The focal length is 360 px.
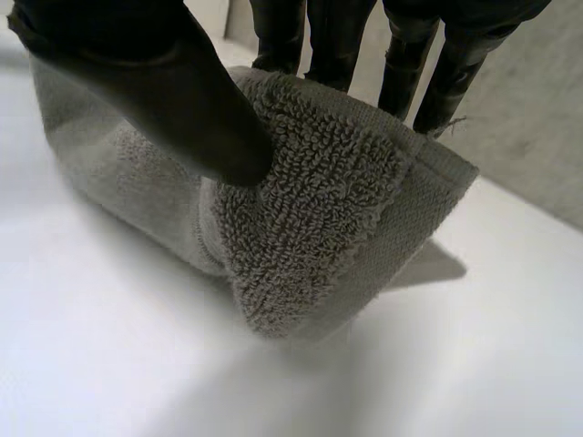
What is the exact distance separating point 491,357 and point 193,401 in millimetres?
229

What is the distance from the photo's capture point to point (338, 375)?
23.7 centimetres

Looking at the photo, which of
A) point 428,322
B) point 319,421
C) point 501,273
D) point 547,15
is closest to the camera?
point 319,421

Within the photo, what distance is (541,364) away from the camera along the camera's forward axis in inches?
11.41

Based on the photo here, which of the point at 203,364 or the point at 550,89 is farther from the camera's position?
the point at 550,89

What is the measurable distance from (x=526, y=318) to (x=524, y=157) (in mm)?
356

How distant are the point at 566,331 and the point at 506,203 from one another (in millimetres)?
268

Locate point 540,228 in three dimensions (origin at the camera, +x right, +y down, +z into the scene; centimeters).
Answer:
(36.6, 1.9, 51.5)

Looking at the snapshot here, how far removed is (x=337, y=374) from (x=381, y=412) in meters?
0.035

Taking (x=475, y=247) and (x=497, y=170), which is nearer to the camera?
(x=475, y=247)

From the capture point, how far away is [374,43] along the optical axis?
0.705 m

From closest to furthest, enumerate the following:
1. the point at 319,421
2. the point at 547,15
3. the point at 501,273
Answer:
the point at 319,421, the point at 501,273, the point at 547,15

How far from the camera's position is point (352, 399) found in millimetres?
227

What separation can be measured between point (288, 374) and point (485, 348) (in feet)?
0.555

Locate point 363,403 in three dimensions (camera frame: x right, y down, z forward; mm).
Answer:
(48, 120, 227)

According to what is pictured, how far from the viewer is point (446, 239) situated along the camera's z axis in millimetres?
408

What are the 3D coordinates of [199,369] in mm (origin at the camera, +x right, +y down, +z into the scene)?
(-54, 93, 216)

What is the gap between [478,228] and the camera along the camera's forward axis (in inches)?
18.05

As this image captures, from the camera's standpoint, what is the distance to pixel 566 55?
1.695ft

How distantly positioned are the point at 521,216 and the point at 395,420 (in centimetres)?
43.5

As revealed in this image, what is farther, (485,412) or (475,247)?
(475,247)

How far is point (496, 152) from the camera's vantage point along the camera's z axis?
0.609m

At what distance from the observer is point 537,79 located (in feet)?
1.790
